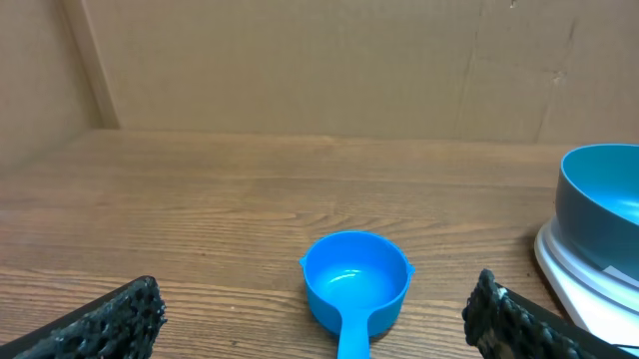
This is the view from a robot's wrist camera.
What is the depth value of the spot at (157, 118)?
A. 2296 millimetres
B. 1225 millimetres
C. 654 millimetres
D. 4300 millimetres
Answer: C
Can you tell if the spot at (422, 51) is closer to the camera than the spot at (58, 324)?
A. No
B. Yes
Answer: A
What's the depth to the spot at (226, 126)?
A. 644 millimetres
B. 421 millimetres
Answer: A
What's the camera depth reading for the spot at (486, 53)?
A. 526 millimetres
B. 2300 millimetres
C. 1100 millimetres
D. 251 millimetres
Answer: A
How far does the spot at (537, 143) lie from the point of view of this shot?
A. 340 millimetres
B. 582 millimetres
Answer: B
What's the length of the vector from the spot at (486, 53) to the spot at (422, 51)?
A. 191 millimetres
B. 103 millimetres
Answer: B
